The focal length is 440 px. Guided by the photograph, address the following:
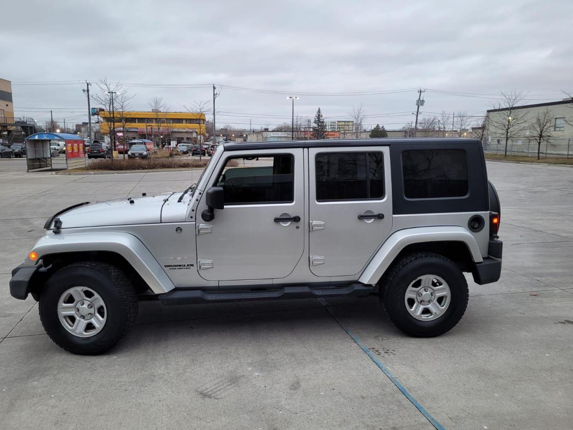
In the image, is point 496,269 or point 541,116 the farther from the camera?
point 541,116

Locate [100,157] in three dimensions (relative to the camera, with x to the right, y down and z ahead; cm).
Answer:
(-1665, -514, 3956)

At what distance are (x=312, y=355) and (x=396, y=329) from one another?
3.51 ft

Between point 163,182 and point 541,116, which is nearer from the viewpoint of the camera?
point 163,182

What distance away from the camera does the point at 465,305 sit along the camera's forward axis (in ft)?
14.1

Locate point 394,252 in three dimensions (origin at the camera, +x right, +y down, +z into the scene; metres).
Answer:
(1.01, 0.36, 4.17)

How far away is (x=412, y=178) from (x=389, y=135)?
5382 centimetres

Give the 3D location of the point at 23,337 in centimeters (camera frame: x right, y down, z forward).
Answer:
(-260, 121, 435)

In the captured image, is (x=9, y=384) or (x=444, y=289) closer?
(x=9, y=384)

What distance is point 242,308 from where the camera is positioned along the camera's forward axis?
16.9 feet

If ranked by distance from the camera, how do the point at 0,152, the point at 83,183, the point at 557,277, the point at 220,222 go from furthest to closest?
the point at 0,152 → the point at 83,183 → the point at 557,277 → the point at 220,222

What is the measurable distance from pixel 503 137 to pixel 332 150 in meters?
60.4

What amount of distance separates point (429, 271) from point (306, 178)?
1.45 m

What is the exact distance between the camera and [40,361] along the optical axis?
3874mm

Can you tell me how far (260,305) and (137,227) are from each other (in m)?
1.92

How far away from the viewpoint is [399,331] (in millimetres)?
4489

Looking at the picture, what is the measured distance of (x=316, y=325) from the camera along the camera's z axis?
465 cm

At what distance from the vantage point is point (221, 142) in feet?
14.8

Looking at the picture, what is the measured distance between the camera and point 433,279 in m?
4.24

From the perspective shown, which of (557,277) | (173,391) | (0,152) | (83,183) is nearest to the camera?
(173,391)

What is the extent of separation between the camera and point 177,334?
14.6 ft

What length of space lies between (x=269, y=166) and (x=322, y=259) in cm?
104

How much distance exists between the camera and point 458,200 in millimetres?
4322
